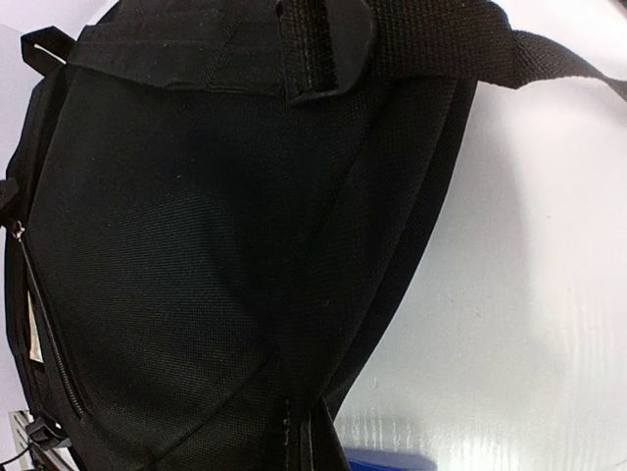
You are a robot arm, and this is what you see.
Q1. How much is the distance from the webbing strap at (441, 50) to the bag at (177, 217)? A rough figure will do. Reply in plain English.
A1. Looks like 14 cm.

Q2. Tell me the distance between the camera and the bag at (177, 217). A rough figure will do. Reply in plain English.
A2. It's about 16 cm away.

Q3. For pixel (90, 145) and pixel (193, 78), whose distance to the camera is larger? Reply in plain English.
A3. Pixel (90, 145) is further.

Q4. How far would I have to move to get from pixel (193, 78) to pixel (361, 305) in a straight line? A rough figure will do. Reply in plain English.
A4. Looks like 15 cm.

Q5. Ranking pixel (295, 264) and the webbing strap at (441, 50) by distance from the camera, which comes out farther? Reply in plain English.
A5. Pixel (295, 264), by depth.

Q6. Which is closer to where the photo was taken from, pixel (361, 305) or pixel (344, 433)? Reply in plain English.
A6. Pixel (361, 305), it seems.

